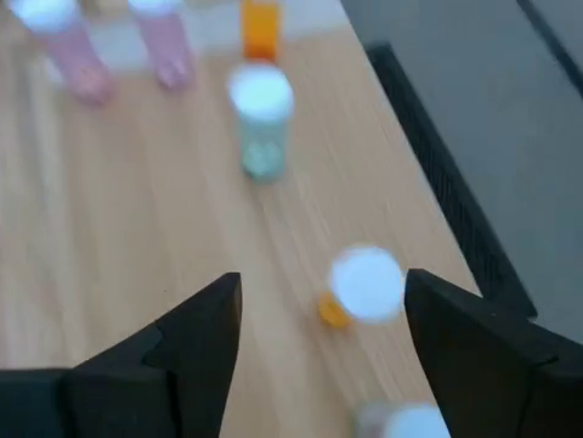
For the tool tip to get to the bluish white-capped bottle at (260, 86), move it 2.3 cm left, 5.0 cm up and 8.1 cm forward.
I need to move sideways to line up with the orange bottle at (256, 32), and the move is 2.9 cm left.
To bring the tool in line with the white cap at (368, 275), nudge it right.
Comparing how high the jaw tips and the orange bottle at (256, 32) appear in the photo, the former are lower.
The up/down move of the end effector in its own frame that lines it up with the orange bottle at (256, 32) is 7.8 cm up.
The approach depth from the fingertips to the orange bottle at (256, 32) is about 15.5 cm.
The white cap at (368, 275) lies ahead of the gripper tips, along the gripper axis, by 3.0 cm.
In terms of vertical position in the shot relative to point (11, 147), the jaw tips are further down.
